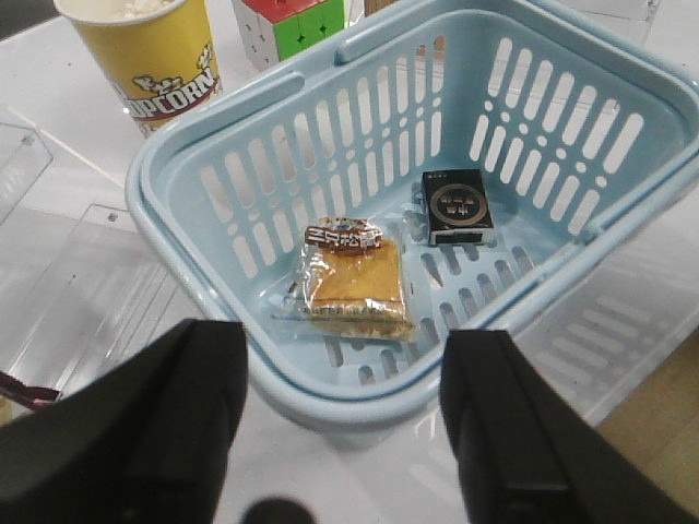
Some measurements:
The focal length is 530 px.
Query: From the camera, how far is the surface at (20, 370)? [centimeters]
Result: about 44.3 cm
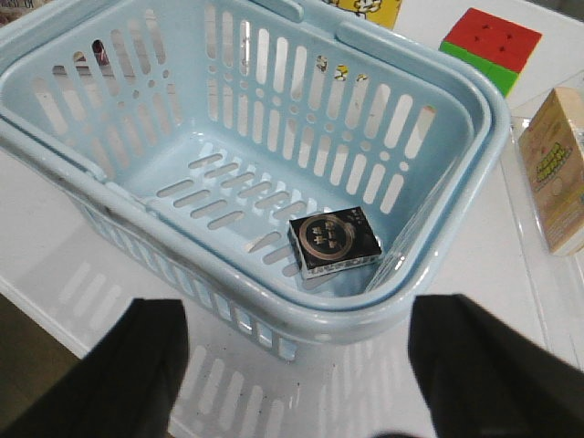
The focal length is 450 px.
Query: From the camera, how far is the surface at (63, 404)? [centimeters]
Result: about 7.5 cm
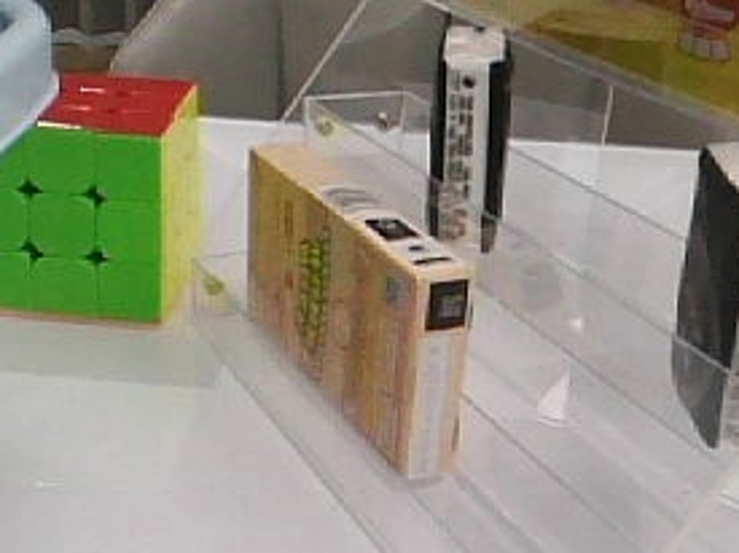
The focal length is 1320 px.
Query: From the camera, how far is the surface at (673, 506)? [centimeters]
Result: about 49.3 cm
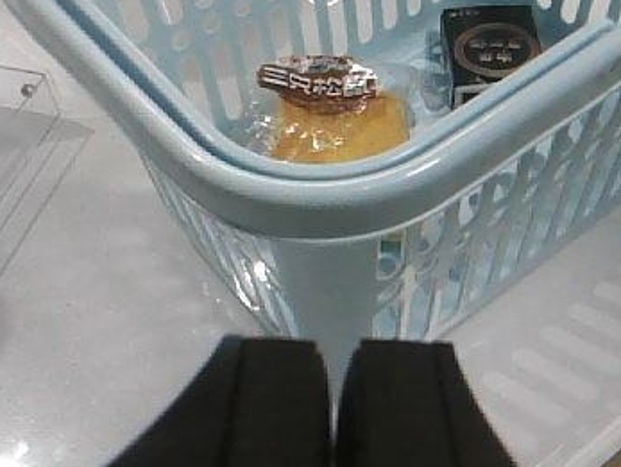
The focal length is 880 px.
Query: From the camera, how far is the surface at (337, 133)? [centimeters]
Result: about 43.8 cm
